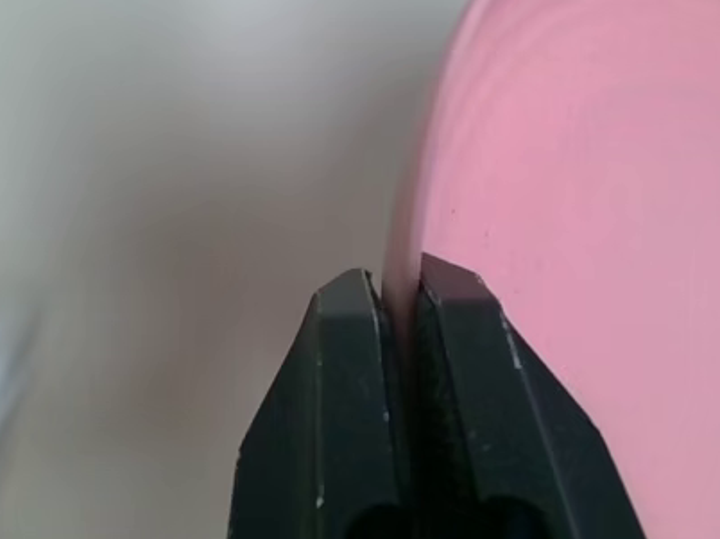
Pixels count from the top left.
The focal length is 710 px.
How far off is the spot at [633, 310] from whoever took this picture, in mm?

144 millimeters

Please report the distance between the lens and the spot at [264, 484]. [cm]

6.2 centimeters

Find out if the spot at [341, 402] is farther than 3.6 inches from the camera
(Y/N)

N

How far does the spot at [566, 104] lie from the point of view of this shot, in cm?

14.3 centimeters

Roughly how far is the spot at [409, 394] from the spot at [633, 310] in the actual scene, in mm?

83 millimeters

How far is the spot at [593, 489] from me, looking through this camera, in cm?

6.3 centimeters

